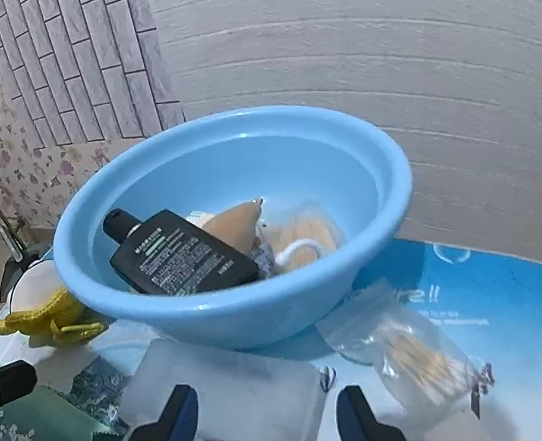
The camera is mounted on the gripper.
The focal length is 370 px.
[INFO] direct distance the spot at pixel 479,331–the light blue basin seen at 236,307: 0.184 meters
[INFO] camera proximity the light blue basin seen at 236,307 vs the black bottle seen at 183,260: the light blue basin
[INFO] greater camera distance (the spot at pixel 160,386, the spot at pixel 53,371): the spot at pixel 53,371
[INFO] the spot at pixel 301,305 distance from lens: 0.202 meters
